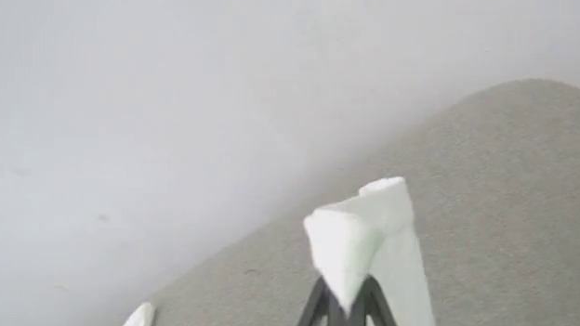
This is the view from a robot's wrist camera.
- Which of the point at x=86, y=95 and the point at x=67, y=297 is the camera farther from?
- the point at x=67, y=297
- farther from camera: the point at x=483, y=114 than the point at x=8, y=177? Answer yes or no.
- no
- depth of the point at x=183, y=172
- 50.2 centimetres
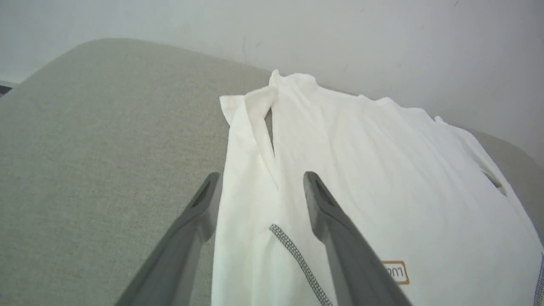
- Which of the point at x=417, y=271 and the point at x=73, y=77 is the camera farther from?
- the point at x=73, y=77
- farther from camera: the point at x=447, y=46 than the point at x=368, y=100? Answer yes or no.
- yes
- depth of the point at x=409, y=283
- 19.6 centimetres
